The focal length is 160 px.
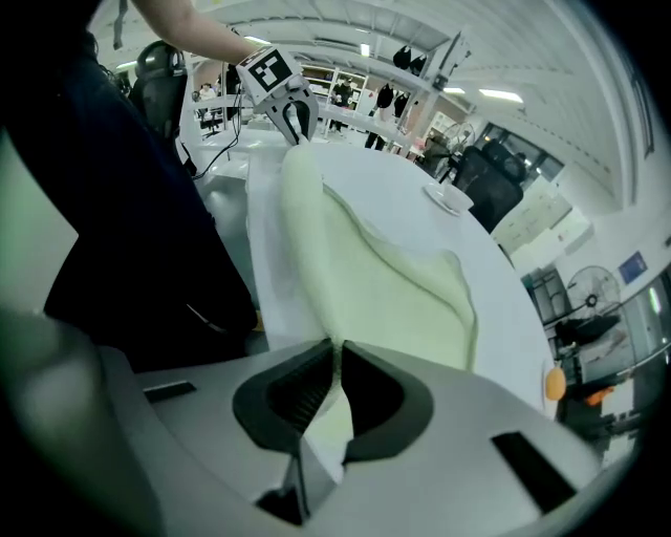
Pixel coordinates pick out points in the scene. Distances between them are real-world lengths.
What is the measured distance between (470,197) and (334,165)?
102.2 cm

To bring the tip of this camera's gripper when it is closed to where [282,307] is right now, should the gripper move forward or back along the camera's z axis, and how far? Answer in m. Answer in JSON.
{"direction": "forward", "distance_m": 0.047}

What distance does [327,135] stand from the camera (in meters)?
3.08

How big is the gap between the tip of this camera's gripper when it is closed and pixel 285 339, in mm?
56

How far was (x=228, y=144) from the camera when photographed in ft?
3.43

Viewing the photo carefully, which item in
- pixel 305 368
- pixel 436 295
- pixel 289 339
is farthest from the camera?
pixel 436 295

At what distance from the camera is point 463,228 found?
0.37 m

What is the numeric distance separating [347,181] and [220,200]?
1331 millimetres

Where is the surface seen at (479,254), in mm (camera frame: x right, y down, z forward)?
(361, -26, 321)

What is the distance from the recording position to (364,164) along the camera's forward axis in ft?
1.34

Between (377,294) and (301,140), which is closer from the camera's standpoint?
(377,294)

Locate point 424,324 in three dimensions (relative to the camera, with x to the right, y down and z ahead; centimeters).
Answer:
(11.1, 7.7, 18.1)

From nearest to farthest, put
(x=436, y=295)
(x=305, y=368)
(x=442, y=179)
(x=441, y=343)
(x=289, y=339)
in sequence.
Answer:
1. (x=305, y=368)
2. (x=289, y=339)
3. (x=441, y=343)
4. (x=436, y=295)
5. (x=442, y=179)

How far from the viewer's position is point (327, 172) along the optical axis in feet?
1.06

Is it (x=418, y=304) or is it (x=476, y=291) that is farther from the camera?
(x=476, y=291)

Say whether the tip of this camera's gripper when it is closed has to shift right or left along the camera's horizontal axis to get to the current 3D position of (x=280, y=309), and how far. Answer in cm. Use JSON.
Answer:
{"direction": "left", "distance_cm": 5.1}

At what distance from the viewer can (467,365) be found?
159 millimetres

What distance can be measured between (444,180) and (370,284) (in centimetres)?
188.2

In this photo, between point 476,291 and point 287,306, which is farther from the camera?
point 476,291

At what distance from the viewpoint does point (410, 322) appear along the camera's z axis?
0.18 metres

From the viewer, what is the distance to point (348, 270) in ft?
0.65

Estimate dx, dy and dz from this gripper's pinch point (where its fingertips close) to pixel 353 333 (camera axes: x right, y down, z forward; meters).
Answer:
(0.024, 0.019, 0.051)

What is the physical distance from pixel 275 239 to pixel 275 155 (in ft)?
0.90

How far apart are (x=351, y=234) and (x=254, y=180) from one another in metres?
0.21

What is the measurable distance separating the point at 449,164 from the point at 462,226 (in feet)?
4.90

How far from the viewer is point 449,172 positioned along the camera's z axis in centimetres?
131.6

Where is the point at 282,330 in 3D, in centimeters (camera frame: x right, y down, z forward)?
(-5.3, 6.4, 14.2)
